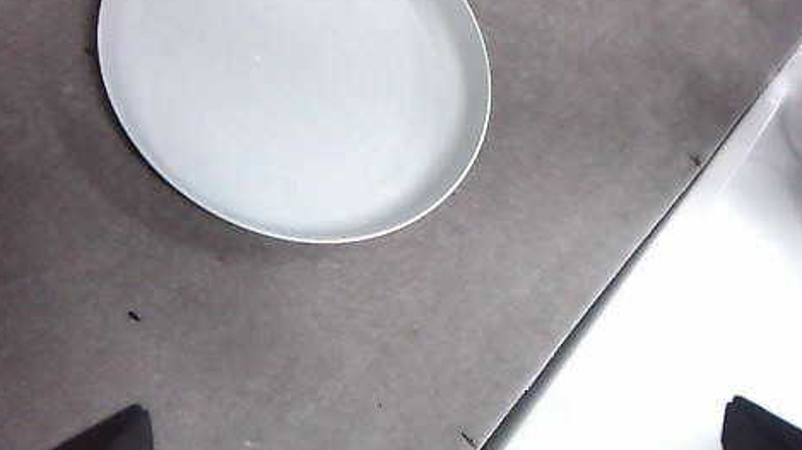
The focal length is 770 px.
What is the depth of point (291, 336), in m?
0.35
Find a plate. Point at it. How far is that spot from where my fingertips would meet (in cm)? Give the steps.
Where the fingertips would meet: pixel (446, 422), depth: about 12.3 cm
Plate: pixel (293, 57), depth: about 38.3 cm
Forward = object depth - fingertip depth = 38.3 - 12.3 = 26.0 cm
Right of the fingertips: about -7.3 cm
Down from the fingertips: about -11.7 cm
Distance = sqrt(forward^2 + right^2 + down^2) = sqrt(26.0^2 + (-7.3)^2 + (-11.7)^2) = 29.4 cm
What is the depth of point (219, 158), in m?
0.35
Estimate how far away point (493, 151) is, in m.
0.41
